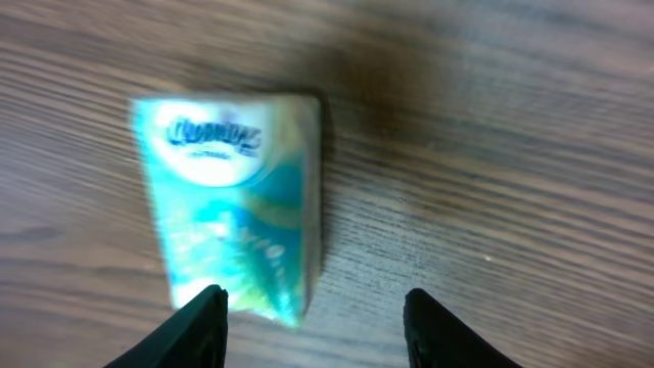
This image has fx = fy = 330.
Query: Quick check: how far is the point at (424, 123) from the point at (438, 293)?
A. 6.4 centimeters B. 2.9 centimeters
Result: A
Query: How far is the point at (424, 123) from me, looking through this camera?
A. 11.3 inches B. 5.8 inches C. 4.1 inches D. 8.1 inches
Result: C
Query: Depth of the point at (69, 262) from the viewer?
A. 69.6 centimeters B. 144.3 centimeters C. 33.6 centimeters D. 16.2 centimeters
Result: D
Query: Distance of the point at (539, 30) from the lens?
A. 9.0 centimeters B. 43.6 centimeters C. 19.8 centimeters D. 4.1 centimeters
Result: A
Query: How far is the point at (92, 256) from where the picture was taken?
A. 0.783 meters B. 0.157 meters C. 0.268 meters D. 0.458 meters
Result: B
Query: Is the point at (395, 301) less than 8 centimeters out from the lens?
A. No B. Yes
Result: A
